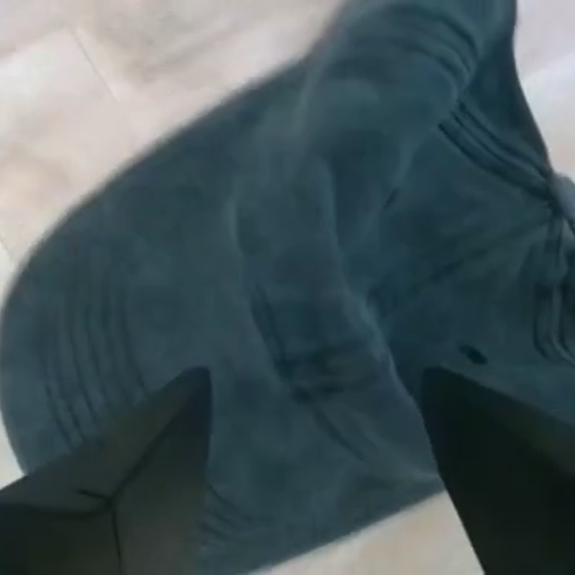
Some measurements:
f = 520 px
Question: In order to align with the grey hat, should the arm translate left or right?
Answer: Should be right.

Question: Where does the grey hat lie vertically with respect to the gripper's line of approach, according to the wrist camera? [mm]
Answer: 11 mm up.

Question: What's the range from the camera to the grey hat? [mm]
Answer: 172 mm from the camera.

